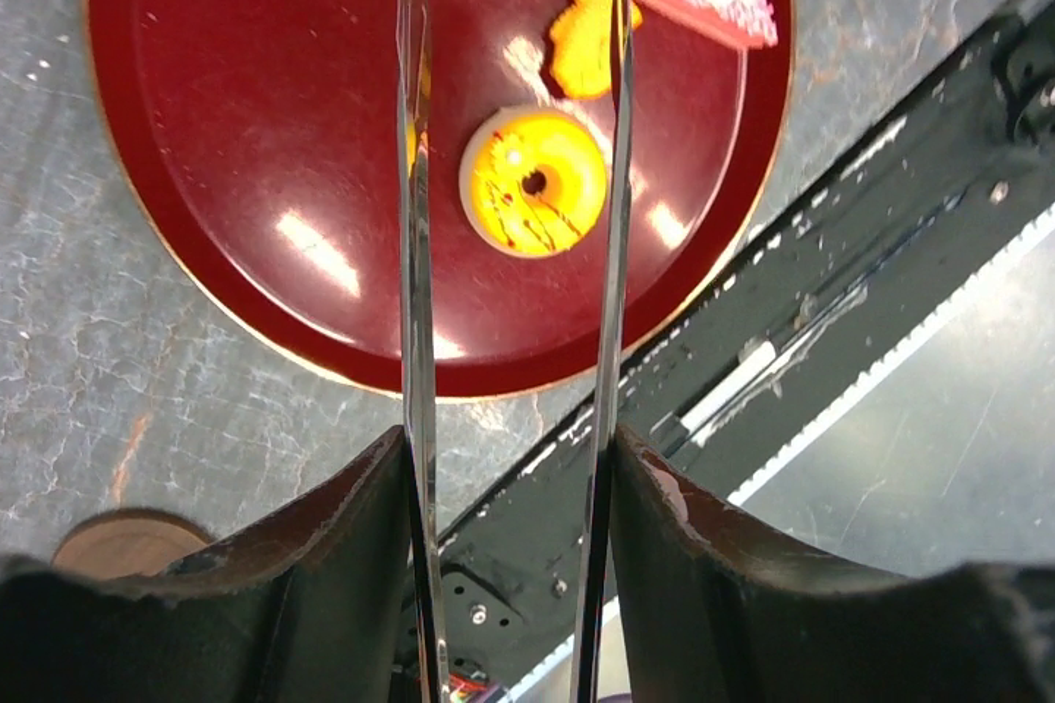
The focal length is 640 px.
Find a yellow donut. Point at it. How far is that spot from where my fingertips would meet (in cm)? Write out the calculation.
Where the fingertips would meet: at (508, 433), depth ≈ 14.9 cm
Yellow donut: at (531, 167), depth ≈ 28.6 cm
Forward = object depth − fingertip depth = 28.6 − 14.9 = 13.7 cm
Right of the fingertips ≈ 0.8 cm
Down from the fingertips ≈ -10.3 cm
Total distance = √(forward² + right² + down²) = √(13.7² + 0.8² + (-10.3)²) = 17.2 cm
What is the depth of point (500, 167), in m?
0.277
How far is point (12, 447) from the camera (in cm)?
31.2
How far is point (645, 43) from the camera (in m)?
0.300
